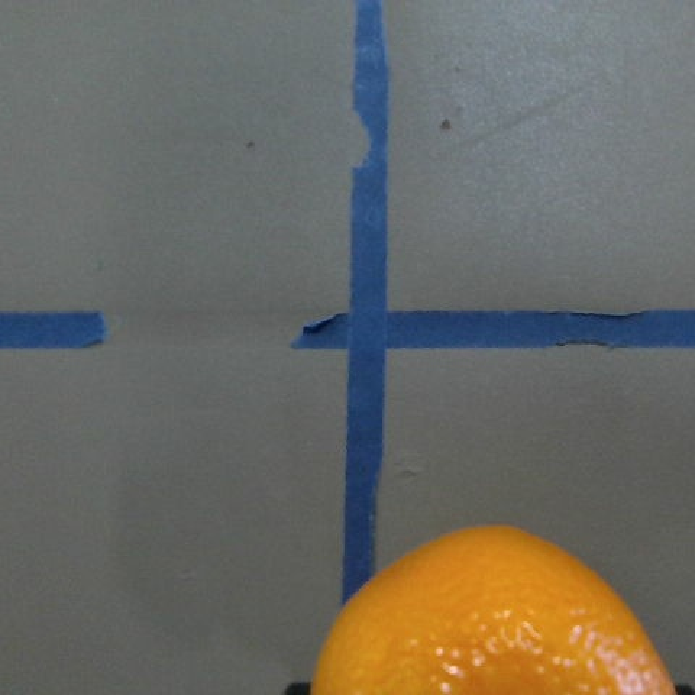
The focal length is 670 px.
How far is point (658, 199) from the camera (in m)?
0.180
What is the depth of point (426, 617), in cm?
12.9
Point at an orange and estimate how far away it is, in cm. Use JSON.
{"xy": [488, 611], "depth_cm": 12.7}
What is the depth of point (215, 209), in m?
0.184
